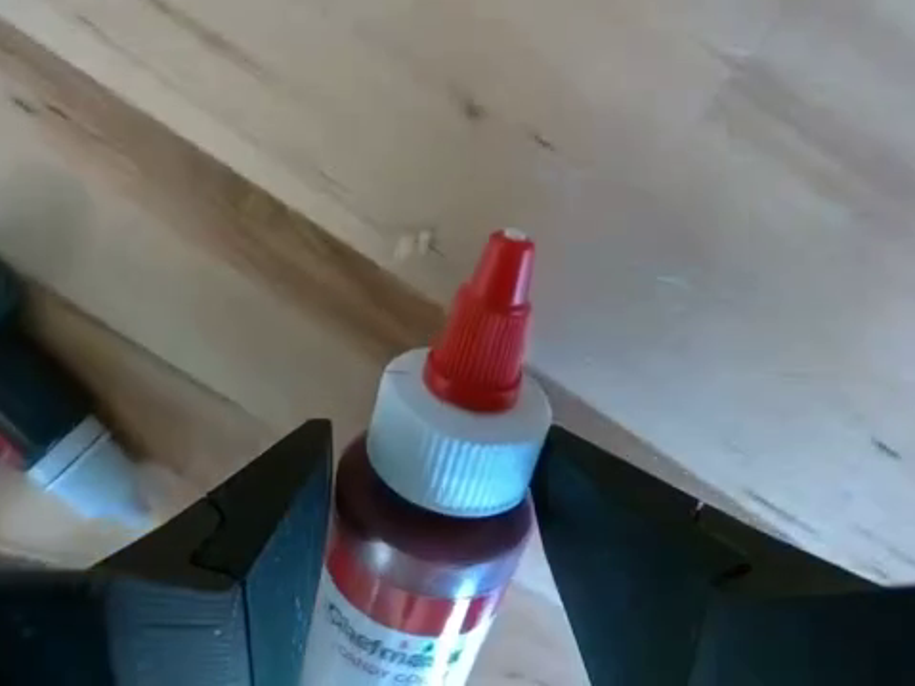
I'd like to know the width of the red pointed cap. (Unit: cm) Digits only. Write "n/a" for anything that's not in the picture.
1.1

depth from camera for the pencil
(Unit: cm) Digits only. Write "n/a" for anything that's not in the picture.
n/a

